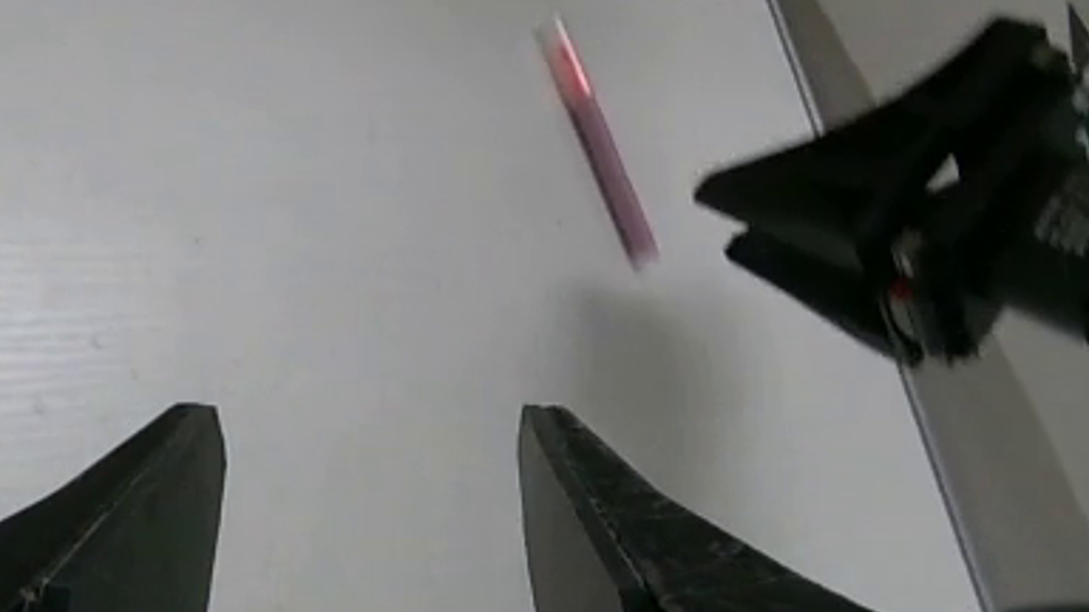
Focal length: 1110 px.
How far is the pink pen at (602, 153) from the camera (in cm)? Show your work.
Actual size ≈ 11.8 cm
Opposite edges: (548, 25), (648, 262)
Size in the image = √((648 - 548)² + (262 - 25)²) = 257 px
Depth = focal length · actual size / size in the image = 1110 · 11.8 / 257 = 51.0 cm
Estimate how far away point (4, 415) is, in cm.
28.2
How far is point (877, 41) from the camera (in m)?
0.720
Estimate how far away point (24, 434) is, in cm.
28.3
